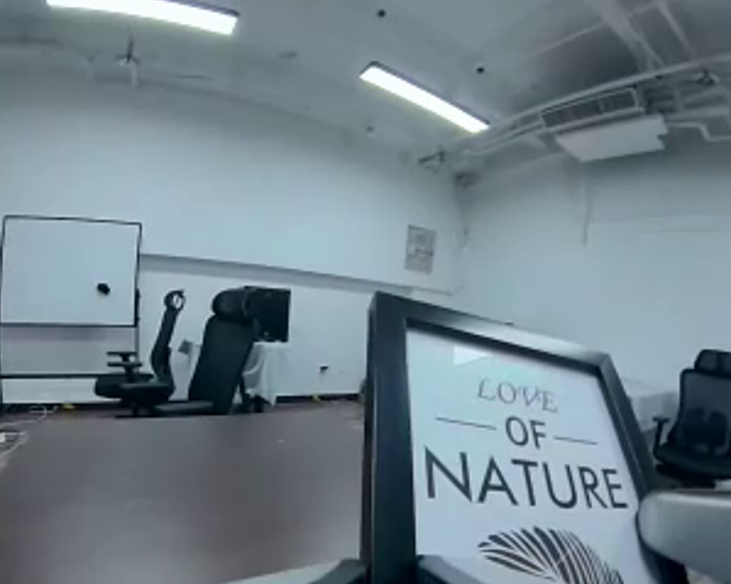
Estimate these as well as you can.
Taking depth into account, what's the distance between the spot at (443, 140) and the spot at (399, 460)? 4.68 meters
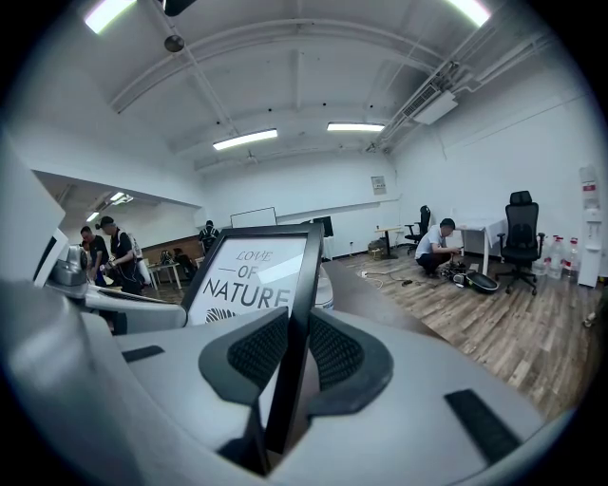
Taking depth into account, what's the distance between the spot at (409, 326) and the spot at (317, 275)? 0.37 meters
